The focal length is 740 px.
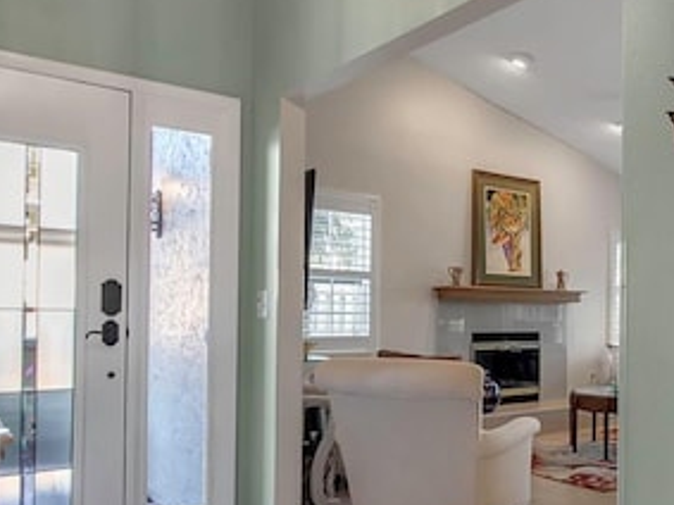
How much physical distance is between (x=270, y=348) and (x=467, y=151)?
3.84 meters

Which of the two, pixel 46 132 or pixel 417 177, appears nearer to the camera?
pixel 46 132

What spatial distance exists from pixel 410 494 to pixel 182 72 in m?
2.24

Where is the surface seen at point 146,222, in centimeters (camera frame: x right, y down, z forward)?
(-81, -12, 357)

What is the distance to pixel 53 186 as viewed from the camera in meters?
3.42

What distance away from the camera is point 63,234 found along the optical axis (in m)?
3.42

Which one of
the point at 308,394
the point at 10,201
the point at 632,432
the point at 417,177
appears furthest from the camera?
the point at 417,177

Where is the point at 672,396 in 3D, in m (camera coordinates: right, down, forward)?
(0.78, 0.33, 1.58)

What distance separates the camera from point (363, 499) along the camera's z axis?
3.62 meters

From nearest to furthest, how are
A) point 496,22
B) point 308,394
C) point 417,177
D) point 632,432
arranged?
point 632,432 → point 308,394 → point 496,22 → point 417,177

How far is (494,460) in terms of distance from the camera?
3414 millimetres

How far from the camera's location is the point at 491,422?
613 centimetres

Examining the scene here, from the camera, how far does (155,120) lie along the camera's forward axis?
3614 millimetres

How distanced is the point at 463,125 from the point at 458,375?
403 cm

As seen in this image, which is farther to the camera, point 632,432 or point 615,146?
point 615,146

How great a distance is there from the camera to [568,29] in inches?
207

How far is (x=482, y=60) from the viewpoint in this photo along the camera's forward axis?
620cm

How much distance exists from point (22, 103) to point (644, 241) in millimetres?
2637

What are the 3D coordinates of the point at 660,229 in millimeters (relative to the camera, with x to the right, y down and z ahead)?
(765, -58, 1648)

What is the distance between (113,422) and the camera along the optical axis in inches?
135

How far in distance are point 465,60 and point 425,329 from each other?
2314 mm

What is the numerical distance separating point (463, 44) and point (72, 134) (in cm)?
345
